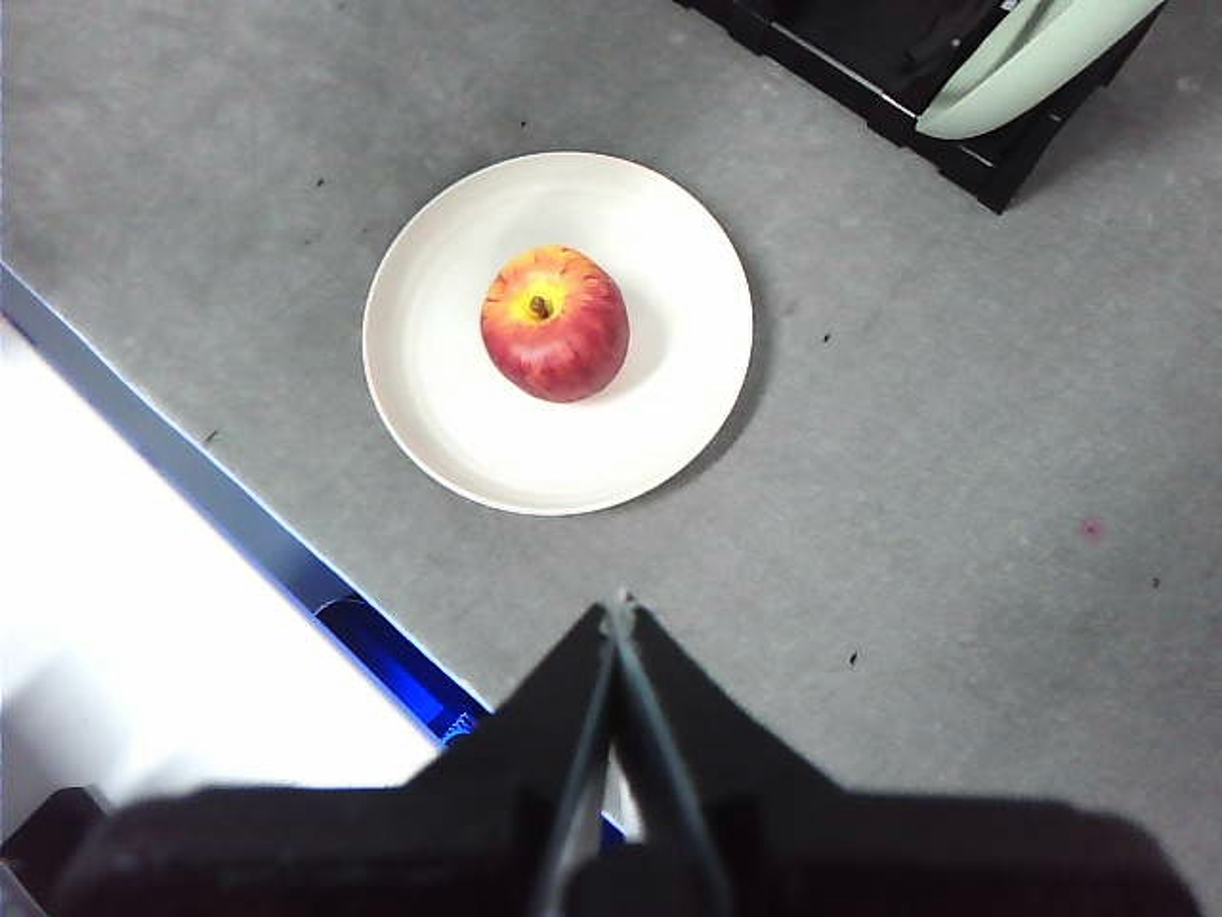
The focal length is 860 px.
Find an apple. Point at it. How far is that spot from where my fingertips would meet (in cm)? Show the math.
Where the fingertips would meet: pixel (625, 621), depth ~ 13.4 cm
Apple: pixel (556, 321), depth ~ 39.5 cm
Forward = object depth - fingertip depth = 39.5 - 13.4 = 26.1 cm
Right of the fingertips ~ -3.2 cm
Down from the fingertips ~ -8.7 cm
Straight-line distance = sqrt(forward**2 + right**2 + down**2) = sqrt(26.1**2 + (-3.2)**2 + (-8.7)**2) = 27.7 cm
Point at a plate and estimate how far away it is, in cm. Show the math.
Location: (669, 365)
Edge pixels: (361, 334), (753, 334)
Size in the image = 753 - 361 = 392 px
True size ~ 20.2 cm
Distance from the camera = focal length * true size / size in the image = 860 * 20.2 / 392 = 44.3 cm
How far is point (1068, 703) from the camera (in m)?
0.40
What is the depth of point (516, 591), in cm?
43.0
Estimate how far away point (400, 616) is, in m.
0.43
